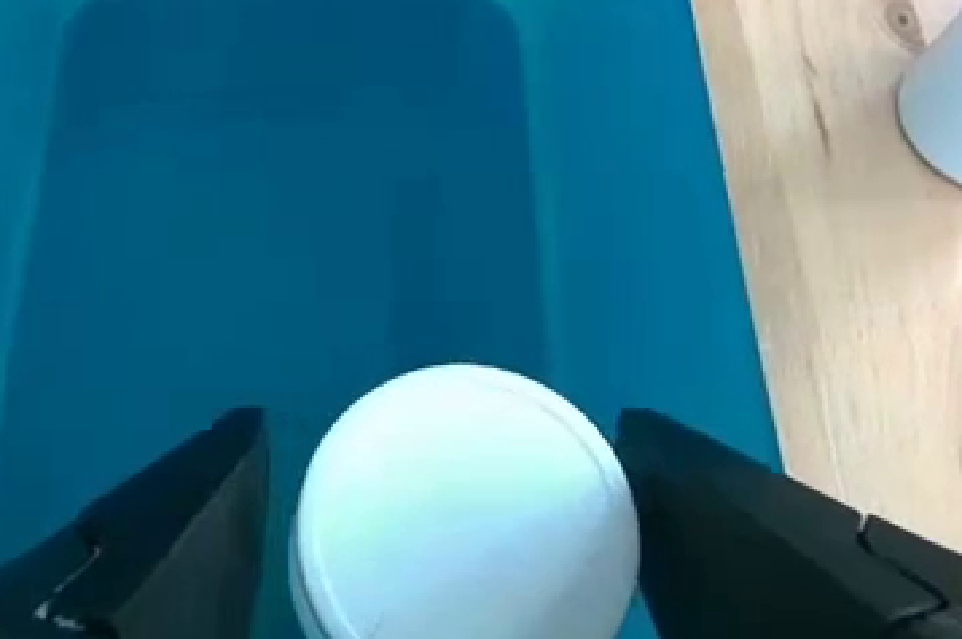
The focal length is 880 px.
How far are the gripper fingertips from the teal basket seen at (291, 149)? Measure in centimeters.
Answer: approx. 10.2 centimeters
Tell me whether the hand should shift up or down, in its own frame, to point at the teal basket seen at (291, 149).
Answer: up
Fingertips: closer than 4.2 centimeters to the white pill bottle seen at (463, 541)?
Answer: yes
